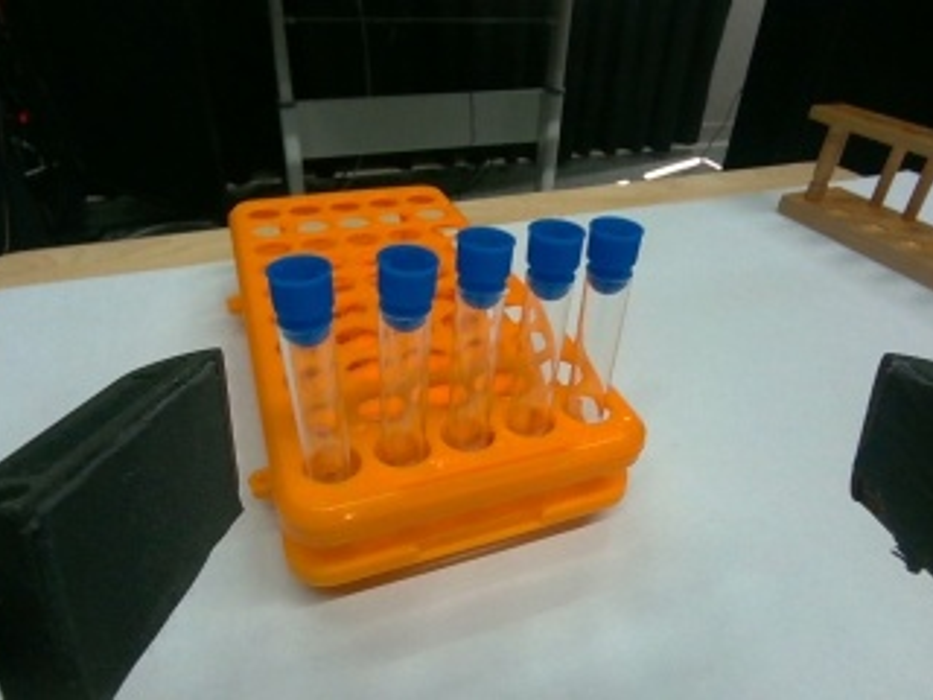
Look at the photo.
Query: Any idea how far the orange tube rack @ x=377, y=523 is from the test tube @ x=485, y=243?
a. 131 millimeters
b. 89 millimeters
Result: b.
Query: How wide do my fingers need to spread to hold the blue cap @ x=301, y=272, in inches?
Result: 0.5 inches
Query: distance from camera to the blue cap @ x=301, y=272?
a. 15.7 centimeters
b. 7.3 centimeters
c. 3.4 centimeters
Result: a.
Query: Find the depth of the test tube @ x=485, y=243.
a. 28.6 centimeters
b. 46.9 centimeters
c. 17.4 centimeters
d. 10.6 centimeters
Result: c.
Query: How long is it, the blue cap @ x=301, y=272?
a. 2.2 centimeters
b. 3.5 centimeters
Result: a.
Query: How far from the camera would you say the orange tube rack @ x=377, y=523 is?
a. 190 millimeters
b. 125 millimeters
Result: a.
